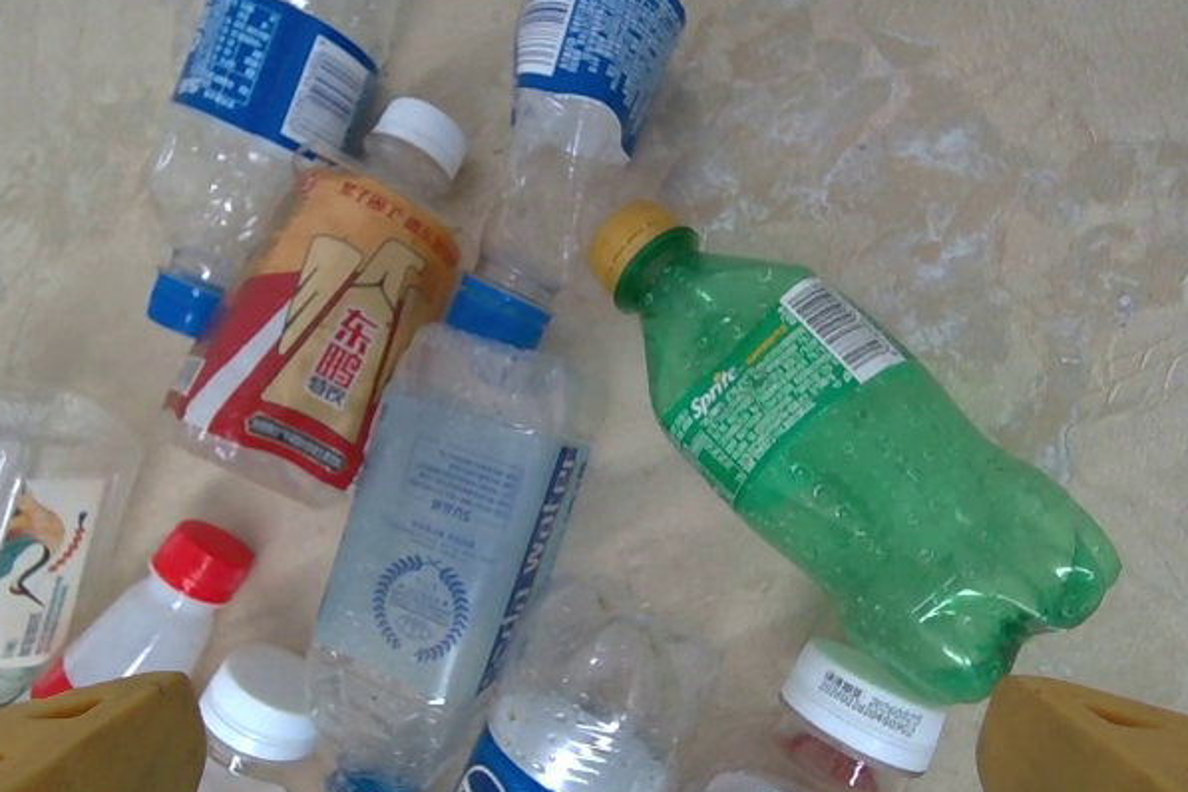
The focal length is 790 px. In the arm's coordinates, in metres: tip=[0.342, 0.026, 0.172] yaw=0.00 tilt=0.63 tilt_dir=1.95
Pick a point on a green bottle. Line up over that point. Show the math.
Green bottle: at (954, 554)
Spot straight below the gripper: (723, 589)
Gap right in the picture ≈ 0.057 m
Gap up in the picture ≈ 0.015 m
Picture right, in the arm's axes = (cos(yaw), sin(yaw)) = (cos(0.00), sin(0.00)) = (1.000, 0.000)
Picture up, in the arm's axes = (-sin(yaw), cos(yaw)) = (0.000, 1.000)
Move = gap right × picture right + gap up × picture up = 0.057 × (1.000, 0.000) + 0.015 × (0.000, 1.000) = (0.057, 0.015) m
Goal = tip + move = (0.342, 0.026) + (0.057, 0.015) = (0.399, 0.041) m
Distance to move = √(0.057² + 0.015²) = 0.059 m
Lined up already (within 0.02 m)? 0.059 ≥ 0.02, so no
